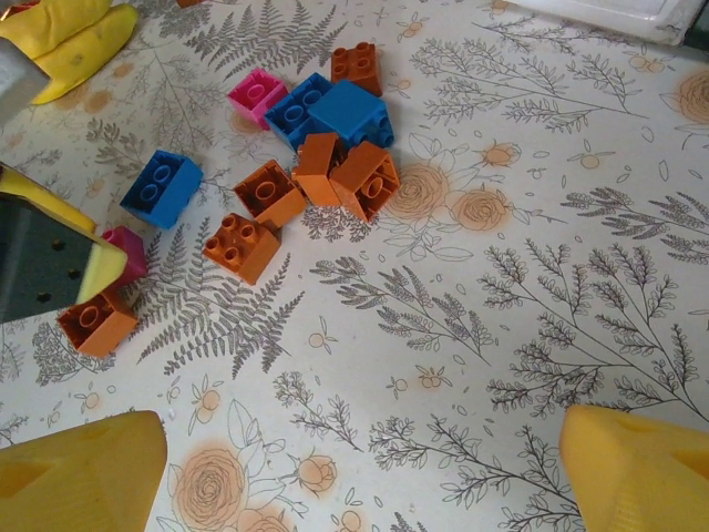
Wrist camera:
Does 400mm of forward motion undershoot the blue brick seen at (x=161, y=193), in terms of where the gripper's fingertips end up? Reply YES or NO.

NO

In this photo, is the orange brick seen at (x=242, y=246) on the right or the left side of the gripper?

Left

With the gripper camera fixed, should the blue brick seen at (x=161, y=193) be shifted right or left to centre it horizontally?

Right

